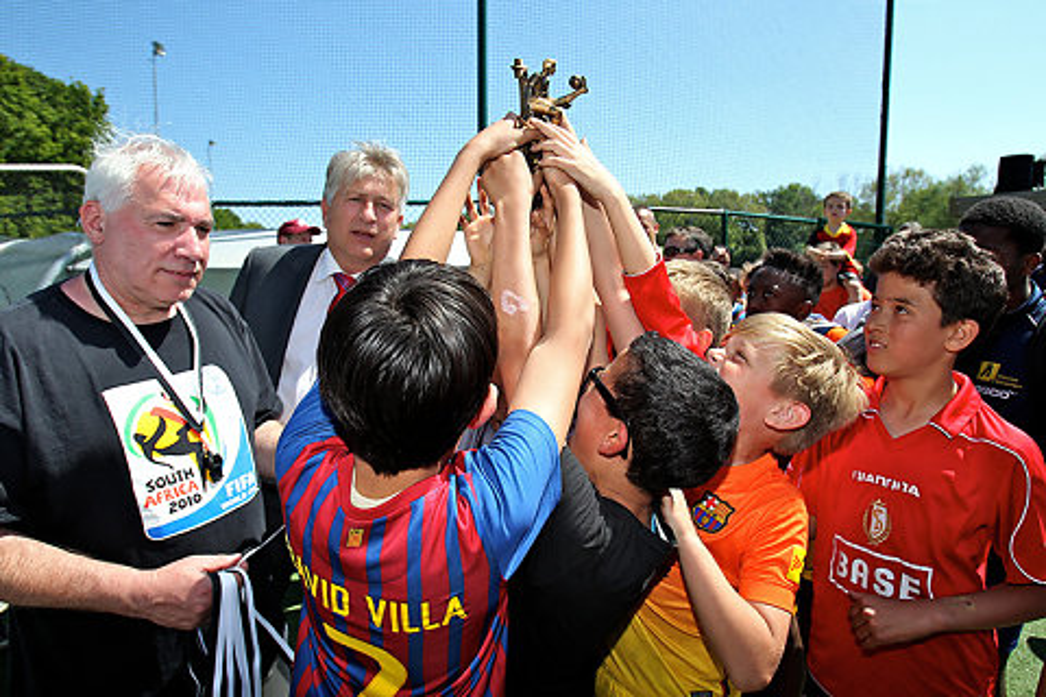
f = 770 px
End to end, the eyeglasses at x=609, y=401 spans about 11.9 centimetres.
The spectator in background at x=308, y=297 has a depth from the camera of 183.6 centimetres.
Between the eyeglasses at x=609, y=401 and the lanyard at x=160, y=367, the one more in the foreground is the eyeglasses.
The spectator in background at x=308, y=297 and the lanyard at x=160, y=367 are 63.7 centimetres apart.
